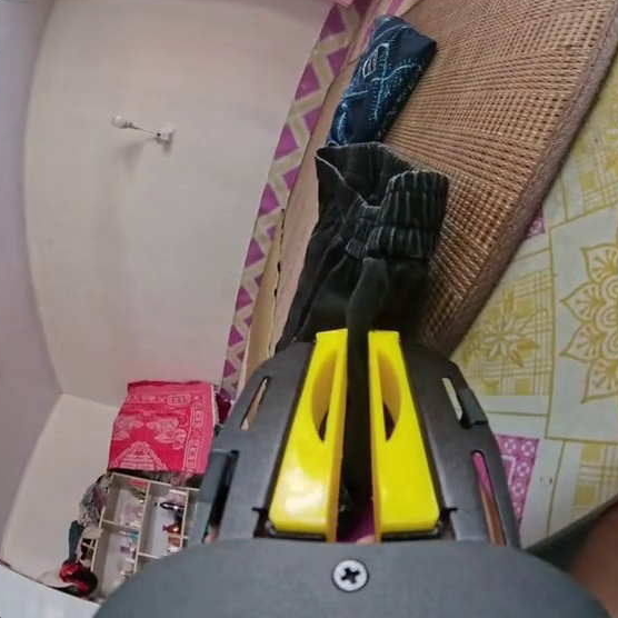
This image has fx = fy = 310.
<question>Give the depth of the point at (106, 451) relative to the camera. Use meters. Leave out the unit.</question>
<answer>2.767</answer>
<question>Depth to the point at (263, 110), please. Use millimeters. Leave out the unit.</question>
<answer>1793</answer>
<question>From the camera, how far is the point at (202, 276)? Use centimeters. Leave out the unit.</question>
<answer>241.2</answer>
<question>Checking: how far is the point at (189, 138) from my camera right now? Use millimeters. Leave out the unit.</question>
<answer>1881</answer>
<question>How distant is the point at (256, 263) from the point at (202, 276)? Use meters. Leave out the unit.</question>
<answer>0.447</answer>
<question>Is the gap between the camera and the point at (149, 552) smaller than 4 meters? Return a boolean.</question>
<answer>True</answer>
